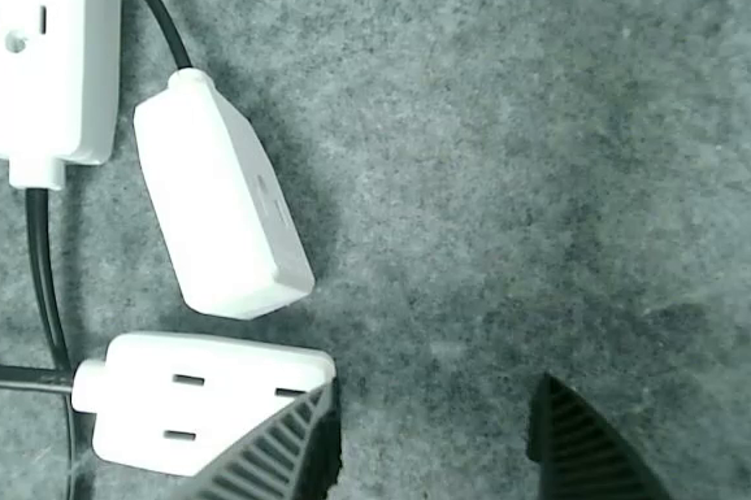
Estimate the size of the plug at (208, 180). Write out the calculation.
Actual span ≈ 5.5 cm
Edges: (170, 78), (258, 314)
Apparent span = √((258 - 170)² + (314 - 78)²) = 252 px
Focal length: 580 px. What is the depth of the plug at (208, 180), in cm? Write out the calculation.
Distance = focal length · actual span / apparent span = 580 · 5.5 / 252 = 12.7 cm
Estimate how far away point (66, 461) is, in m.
0.150
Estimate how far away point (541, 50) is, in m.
0.151
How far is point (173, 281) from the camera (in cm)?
15.1
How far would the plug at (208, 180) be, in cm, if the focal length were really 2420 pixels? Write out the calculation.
Distance = focal length · actual span / apparent span = 2420 · 5.5 / 252 = 52.8 cm
